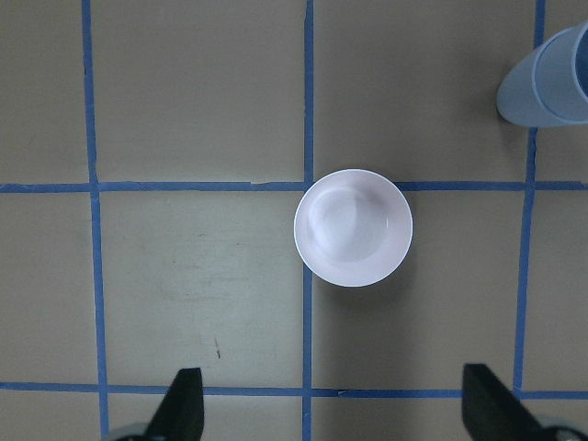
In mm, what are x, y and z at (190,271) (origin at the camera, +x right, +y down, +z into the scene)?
(-122, 59, 484)

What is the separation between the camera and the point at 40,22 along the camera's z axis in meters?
0.461

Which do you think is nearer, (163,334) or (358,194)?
(358,194)

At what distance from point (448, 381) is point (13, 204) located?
21.16 inches

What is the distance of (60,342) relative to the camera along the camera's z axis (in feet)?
1.635

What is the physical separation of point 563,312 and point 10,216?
63.5 centimetres

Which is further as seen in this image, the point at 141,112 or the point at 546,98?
the point at 141,112

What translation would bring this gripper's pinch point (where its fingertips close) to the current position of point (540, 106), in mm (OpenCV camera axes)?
(192, -154, 196)

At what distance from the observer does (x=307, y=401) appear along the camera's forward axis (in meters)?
0.495

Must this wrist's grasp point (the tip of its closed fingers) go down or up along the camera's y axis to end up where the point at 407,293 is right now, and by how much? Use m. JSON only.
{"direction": "down", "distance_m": 0.025}

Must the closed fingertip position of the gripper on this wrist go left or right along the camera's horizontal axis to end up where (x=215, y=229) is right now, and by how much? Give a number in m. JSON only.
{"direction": "left", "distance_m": 0.105}

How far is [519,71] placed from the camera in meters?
0.386

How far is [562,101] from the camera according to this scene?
33.5 centimetres

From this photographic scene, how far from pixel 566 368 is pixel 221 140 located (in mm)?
466

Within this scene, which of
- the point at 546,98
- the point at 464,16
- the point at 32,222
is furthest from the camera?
the point at 32,222

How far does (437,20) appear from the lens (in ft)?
1.464

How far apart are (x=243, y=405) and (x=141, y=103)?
36.4 cm

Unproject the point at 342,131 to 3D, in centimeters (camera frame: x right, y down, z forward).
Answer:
(4.8, -9.6, 46.2)

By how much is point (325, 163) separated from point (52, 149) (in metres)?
0.305

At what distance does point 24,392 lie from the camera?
1.662 feet

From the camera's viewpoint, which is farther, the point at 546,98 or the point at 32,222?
the point at 32,222

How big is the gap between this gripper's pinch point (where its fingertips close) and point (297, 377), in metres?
0.355

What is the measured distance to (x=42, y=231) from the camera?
19.09 inches

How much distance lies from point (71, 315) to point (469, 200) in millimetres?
471

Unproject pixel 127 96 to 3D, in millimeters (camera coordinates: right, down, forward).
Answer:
(-187, -136, 465)

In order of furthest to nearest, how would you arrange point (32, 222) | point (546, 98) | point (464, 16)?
point (32, 222), point (464, 16), point (546, 98)

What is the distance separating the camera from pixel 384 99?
0.457m
